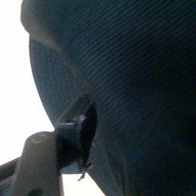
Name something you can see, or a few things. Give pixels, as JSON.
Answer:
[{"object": "cap", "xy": [180, 82]}]

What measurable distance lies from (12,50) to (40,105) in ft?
0.213

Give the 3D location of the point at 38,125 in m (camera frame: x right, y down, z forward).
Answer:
(-0.065, 0.030, 0.208)

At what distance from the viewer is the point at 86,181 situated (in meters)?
0.203

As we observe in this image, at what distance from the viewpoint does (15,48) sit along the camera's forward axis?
0.667ft

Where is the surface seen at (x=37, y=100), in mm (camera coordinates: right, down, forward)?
(-65, 2, 205)

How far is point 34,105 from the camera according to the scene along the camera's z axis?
8.13 inches

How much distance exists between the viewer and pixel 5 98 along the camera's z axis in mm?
212

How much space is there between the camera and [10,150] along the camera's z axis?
218 millimetres

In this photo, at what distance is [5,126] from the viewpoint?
21.6cm

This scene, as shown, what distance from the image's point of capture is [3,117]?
21.5cm

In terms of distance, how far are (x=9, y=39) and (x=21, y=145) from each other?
117 millimetres

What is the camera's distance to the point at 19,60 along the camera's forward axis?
0.204 metres
